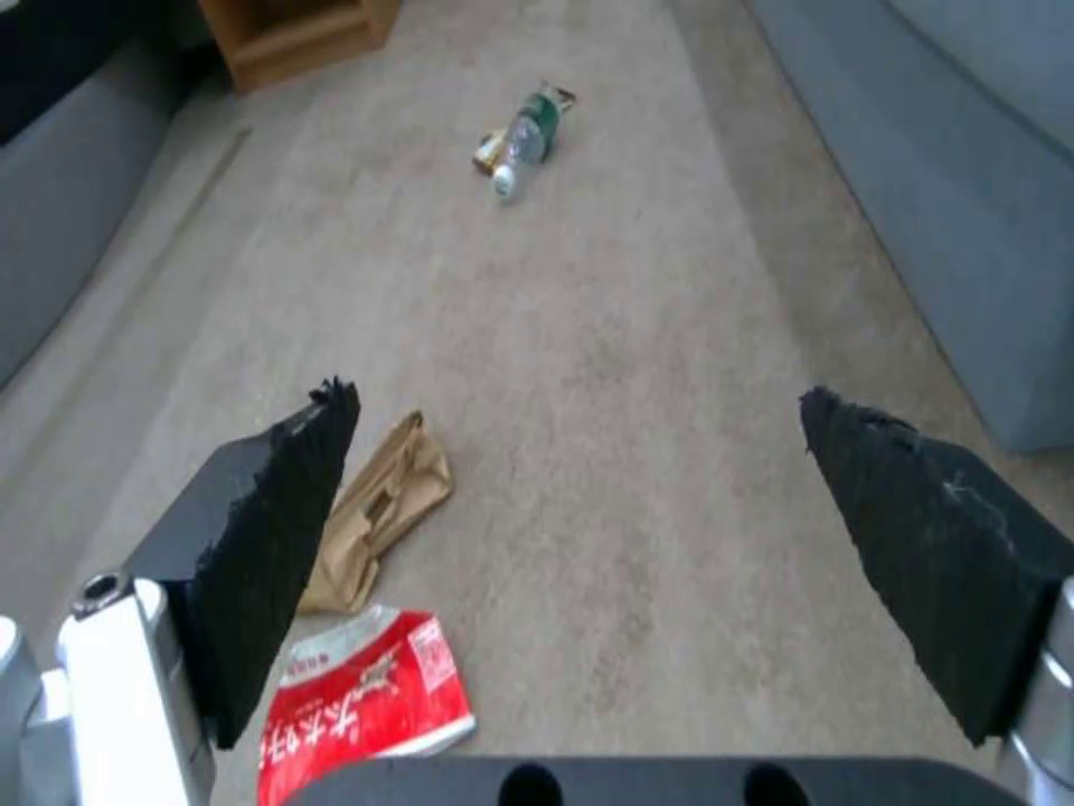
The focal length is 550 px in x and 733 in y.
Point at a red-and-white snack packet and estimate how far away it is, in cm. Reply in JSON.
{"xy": [370, 686], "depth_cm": 41.7}
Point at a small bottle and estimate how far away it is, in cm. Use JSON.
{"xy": [527, 141], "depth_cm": 80.7}
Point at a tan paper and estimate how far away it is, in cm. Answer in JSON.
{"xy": [404, 479], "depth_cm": 51.5}
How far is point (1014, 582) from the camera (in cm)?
7.2
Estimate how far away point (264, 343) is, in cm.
74.8
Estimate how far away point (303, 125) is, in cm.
118.0
